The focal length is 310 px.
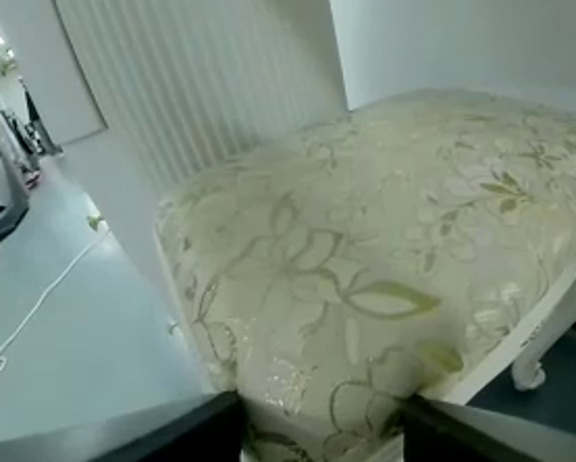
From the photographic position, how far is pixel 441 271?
108 mm

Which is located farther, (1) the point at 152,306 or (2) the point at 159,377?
(1) the point at 152,306

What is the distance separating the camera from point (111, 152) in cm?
28.7

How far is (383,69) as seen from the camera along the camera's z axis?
0.546 metres

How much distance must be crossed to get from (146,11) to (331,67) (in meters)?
0.199

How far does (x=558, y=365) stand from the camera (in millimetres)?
388

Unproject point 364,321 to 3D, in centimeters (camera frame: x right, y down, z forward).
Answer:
(2.6, 3.1, 10.2)

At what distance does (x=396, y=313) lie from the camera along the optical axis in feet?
0.332

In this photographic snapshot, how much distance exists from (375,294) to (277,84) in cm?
26.0

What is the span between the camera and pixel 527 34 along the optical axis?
31.2 centimetres

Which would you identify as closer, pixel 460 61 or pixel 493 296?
pixel 493 296

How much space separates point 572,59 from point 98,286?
4.105 ft

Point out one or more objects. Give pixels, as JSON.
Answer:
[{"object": "stool", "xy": [408, 215]}]

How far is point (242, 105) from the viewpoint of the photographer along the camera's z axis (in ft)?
0.957

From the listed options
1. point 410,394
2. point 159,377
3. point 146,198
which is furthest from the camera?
point 159,377

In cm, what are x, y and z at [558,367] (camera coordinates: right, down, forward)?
(45.2, 22.8, 38.6)

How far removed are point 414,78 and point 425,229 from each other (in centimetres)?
49.4

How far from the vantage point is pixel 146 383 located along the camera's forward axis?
2.025 feet
